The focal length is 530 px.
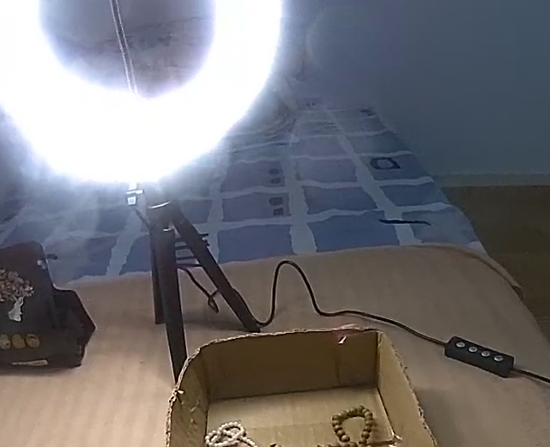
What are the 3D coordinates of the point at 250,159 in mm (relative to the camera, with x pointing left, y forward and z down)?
(57, 1202, -147)

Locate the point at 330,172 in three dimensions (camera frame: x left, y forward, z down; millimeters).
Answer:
(-113, 1084, -107)

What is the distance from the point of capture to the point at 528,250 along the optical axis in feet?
4.541

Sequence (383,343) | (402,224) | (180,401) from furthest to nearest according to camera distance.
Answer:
(402,224) → (383,343) → (180,401)

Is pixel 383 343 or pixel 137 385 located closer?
pixel 383 343

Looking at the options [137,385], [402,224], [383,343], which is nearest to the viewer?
[383,343]

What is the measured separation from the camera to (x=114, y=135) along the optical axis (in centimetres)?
44.8

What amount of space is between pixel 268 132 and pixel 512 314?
0.852 metres

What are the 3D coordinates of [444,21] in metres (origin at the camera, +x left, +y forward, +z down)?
(-0.541, 1.619, -0.696)

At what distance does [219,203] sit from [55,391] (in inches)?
20.84

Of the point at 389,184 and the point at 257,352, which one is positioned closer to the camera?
the point at 257,352

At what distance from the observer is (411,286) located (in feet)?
2.044

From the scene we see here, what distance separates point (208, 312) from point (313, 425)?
0.756ft

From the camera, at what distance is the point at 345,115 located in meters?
1.559

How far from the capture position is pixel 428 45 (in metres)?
1.655

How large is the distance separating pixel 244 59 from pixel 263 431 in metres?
0.301

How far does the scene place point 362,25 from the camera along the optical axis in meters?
1.629

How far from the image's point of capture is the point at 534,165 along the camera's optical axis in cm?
181.4

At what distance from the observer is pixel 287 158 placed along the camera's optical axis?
1190mm

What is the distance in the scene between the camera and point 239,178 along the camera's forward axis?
3.537 feet

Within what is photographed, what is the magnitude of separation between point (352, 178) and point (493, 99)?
984 millimetres

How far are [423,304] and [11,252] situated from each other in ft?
1.493

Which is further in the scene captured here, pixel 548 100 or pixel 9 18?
pixel 548 100
